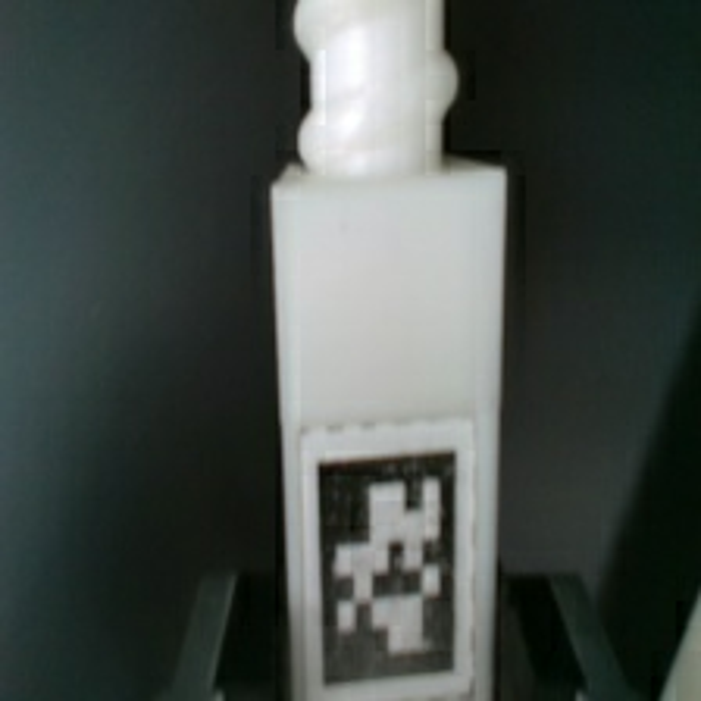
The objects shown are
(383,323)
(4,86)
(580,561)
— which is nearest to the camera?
(383,323)

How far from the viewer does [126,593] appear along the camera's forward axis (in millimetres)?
118

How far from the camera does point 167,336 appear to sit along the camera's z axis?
0.375 ft

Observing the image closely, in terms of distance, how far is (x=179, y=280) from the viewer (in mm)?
114

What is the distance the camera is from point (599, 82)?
121 millimetres

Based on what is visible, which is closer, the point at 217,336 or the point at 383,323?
the point at 383,323

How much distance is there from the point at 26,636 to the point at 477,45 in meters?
0.132

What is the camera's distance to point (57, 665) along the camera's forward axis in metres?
0.118

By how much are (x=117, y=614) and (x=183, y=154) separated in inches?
2.49

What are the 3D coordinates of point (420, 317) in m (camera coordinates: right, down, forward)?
(0.009, -0.002, 0.069)

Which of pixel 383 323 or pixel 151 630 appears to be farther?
pixel 151 630

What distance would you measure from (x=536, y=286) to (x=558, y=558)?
4.1 cm

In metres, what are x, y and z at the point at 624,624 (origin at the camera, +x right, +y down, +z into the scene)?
(0.071, 0.042, 0.132)

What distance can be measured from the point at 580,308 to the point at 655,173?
2.6 cm

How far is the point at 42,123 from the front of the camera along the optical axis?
0.354ft

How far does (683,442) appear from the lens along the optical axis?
130mm

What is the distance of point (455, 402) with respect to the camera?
0.230ft
